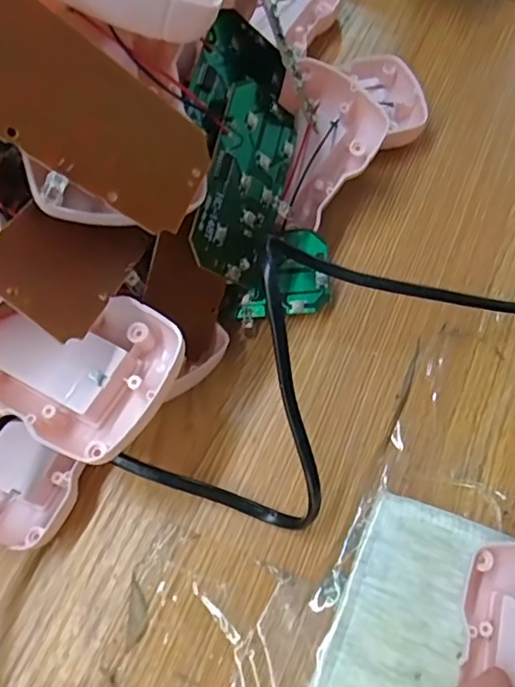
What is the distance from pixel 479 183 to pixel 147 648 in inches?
10.12

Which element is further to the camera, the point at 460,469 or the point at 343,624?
the point at 460,469

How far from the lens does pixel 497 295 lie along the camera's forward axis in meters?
0.259

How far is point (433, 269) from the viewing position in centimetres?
27.0

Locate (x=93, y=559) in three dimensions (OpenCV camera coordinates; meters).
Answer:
(-0.060, 0.081, 0.228)

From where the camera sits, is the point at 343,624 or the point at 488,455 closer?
the point at 343,624

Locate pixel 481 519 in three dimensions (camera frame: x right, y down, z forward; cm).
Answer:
(8.7, 6.8, 21.6)

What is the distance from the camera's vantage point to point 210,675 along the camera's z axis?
0.207 meters

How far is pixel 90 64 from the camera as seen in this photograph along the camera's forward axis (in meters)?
0.170

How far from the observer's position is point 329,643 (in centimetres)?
20.1

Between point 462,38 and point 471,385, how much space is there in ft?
0.733

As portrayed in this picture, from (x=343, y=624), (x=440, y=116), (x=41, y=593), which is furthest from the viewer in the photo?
(x=440, y=116)

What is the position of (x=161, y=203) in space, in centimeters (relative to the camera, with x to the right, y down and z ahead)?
(-2.9, -4.5, 18.7)

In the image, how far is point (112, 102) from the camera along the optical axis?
175mm

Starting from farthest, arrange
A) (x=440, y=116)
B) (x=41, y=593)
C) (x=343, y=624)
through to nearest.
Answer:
(x=440, y=116)
(x=41, y=593)
(x=343, y=624)

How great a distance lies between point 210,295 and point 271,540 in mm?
101

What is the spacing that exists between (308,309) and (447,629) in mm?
135

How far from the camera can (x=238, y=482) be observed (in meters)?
0.233

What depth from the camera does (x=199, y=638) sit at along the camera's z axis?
21.2 centimetres

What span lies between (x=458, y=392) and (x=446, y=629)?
0.091 meters

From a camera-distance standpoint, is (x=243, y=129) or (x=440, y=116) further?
(x=440, y=116)

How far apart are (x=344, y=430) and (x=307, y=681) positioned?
91 mm

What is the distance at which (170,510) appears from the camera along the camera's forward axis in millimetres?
232
